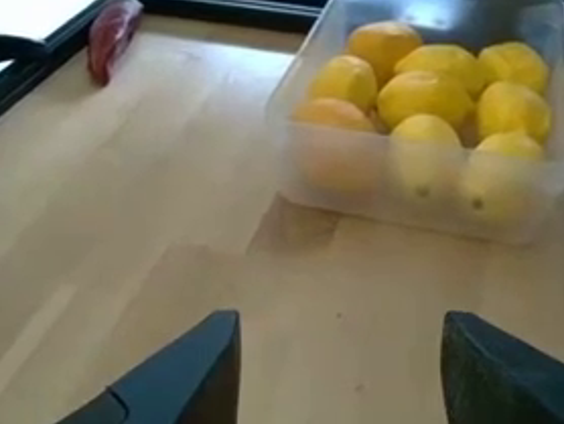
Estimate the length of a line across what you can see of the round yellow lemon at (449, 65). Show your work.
Real size ≈ 5.8 cm
Edge pixels: (411, 54), (485, 77)
Size in pixels = √((485 − 411)² + (77 − 54)²) = 77 px
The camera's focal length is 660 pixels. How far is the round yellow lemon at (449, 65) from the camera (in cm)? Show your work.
Distance = focal length × real size ÷ size in pixels = 660 × 5.8 ÷ 77 = 49.7 cm
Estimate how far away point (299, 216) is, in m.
0.43
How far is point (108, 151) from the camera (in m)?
0.49
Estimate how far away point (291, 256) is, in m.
0.40
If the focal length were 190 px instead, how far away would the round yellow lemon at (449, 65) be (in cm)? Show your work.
Distance = focal length × real size ÷ size in pixels = 190 × 5.8 ÷ 77 = 14.3 cm
